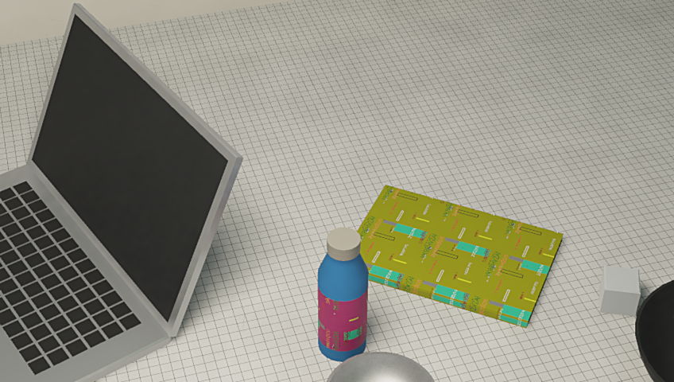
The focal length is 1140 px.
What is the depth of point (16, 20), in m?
1.477
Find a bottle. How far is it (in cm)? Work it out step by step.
Position in the image: (342, 297)
Opposite edges: (318, 294), (367, 294)
Span in the image = 367 - 318 = 49 px
Actual span: about 4.5 cm
Distance = focal length * actual span / span in the image = 1140 * 4.5 / 49 = 104.7 cm
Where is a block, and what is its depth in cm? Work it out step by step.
Position in the image: (619, 290)
Opposite edges: (617, 314), (622, 267)
Span in the image = sqrt((622 - 617)^2 + (314 - 267)^2) = 47 px
Actual span: about 4.6 cm
Distance = focal length * actual span / span in the image = 1140 * 4.6 / 47 = 111.6 cm
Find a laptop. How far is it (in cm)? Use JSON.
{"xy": [105, 215], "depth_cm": 116.8}
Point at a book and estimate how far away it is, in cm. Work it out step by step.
Position in the image: (457, 255)
Opposite edges: (361, 225), (545, 281)
Span in the image = sqrt((545 - 361)^2 + (281 - 225)^2) = 192 px
Actual span: about 20.2 cm
Distance = focal length * actual span / span in the image = 1140 * 20.2 / 192 = 119.9 cm
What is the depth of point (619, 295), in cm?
111.2
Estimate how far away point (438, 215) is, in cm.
122.8
